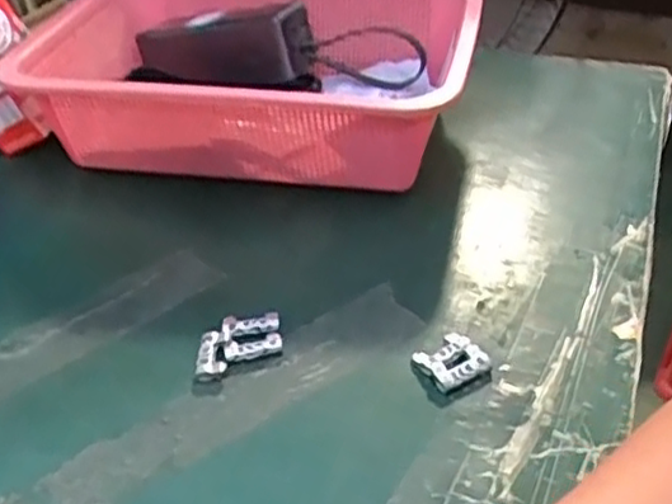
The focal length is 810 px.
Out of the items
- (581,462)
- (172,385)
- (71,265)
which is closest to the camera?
(581,462)

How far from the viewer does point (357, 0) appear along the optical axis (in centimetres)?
64.7

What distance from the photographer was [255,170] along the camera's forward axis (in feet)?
1.78

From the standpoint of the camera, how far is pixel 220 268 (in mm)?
485

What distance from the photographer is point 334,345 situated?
428 mm

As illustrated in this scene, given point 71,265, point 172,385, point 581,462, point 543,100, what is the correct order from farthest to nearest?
point 543,100, point 71,265, point 172,385, point 581,462

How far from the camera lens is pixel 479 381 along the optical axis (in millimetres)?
399

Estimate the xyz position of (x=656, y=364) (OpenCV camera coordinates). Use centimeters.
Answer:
(56.2, 19.8, 139.2)

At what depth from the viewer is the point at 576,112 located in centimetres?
64.4

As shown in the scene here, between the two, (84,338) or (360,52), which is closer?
(84,338)

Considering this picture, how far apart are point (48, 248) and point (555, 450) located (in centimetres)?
32.9

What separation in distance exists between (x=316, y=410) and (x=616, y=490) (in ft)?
0.55

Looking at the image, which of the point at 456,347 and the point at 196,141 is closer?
the point at 456,347

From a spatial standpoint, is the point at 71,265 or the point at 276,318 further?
the point at 71,265

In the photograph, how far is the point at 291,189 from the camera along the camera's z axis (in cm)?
54.8

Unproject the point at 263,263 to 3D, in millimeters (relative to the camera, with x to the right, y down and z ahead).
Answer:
(-43, 7, 488)

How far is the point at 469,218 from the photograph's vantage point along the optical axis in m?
0.53

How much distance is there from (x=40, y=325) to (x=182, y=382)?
0.10 m

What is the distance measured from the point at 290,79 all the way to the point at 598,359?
31.4 centimetres

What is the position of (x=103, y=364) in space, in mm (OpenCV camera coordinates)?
(-119, 58, 421)

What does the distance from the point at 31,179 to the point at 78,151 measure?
0.159 ft

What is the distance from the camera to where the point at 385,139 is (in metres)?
0.49

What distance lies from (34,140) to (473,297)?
1.105 ft
